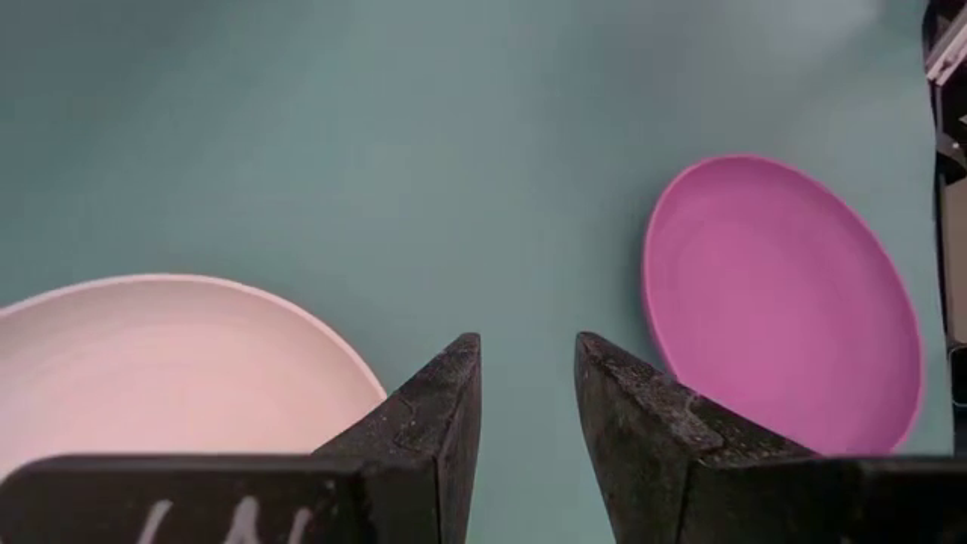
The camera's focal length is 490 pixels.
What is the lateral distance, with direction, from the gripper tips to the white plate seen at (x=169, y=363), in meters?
Left: 0.141 m.
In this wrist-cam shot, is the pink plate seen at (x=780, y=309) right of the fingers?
Yes.
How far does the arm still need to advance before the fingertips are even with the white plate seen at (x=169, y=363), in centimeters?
7.8 cm.
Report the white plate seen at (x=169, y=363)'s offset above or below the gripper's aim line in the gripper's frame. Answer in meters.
Down: 0.046 m.
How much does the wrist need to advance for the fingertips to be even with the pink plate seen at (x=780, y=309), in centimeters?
18.0 cm.
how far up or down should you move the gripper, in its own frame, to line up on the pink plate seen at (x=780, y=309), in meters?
Down: 0.066 m.
